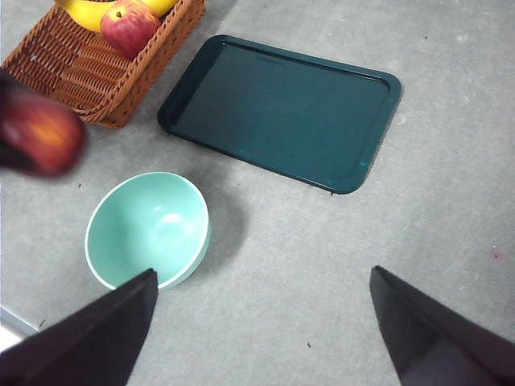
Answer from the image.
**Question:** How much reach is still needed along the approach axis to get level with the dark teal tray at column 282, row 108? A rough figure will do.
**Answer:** 34 centimetres more.

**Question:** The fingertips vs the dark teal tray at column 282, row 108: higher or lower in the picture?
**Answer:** In the picture, the fingertips appear lower than the dark teal tray at column 282, row 108.

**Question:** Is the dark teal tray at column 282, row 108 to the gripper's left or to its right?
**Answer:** Right, judging by the image.

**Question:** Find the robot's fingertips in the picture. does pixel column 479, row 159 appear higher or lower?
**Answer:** Pixel column 479, row 159 is higher in the picture.

